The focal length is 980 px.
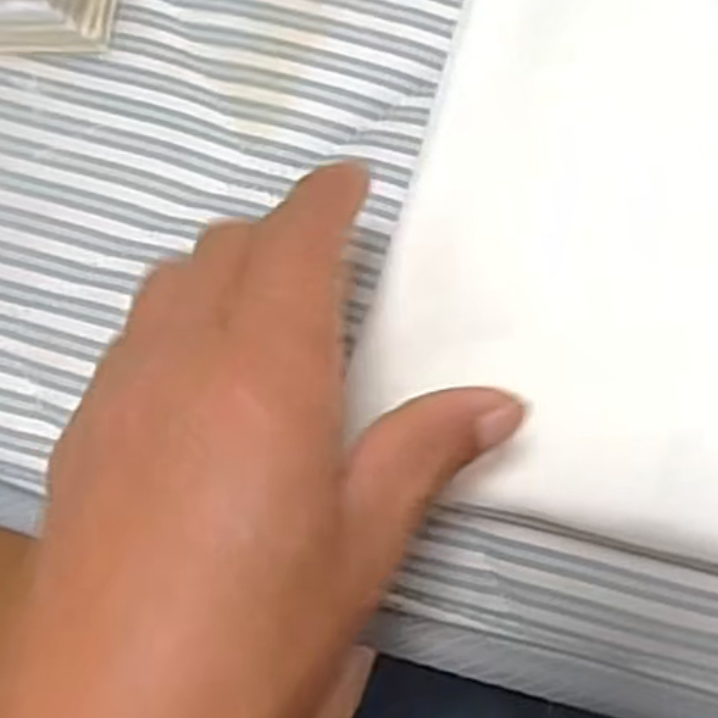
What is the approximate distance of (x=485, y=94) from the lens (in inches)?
11.90

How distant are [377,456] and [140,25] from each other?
18.9 cm

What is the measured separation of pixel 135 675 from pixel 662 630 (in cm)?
17.0

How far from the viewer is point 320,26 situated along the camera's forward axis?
0.328 m

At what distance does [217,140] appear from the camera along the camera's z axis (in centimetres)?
32.5

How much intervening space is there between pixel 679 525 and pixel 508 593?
2.27 inches

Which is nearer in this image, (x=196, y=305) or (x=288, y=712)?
(x=288, y=712)

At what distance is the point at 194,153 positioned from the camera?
12.74 inches

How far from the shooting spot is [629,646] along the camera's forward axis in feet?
0.988

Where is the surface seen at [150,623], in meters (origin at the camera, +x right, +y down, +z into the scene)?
(-0.040, 0.051, 0.199)

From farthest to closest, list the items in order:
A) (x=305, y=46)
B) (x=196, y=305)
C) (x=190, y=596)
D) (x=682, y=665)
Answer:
(x=305, y=46) → (x=682, y=665) → (x=196, y=305) → (x=190, y=596)

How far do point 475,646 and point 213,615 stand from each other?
13.3 centimetres

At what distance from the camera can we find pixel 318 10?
32.9 centimetres

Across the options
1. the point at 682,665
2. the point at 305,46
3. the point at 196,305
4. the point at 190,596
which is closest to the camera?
the point at 190,596

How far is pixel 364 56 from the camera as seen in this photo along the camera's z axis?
32.5 cm

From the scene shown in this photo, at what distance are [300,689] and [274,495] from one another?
39 millimetres

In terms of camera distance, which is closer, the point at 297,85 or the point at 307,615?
the point at 307,615

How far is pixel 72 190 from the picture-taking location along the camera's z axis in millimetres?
323

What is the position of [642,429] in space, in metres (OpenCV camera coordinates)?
(0.086, 0.021, 0.291)

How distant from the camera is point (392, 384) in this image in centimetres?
29.2

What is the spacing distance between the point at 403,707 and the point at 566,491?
0.235 m

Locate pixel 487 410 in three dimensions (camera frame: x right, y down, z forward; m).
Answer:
(0.033, 0.013, 0.249)
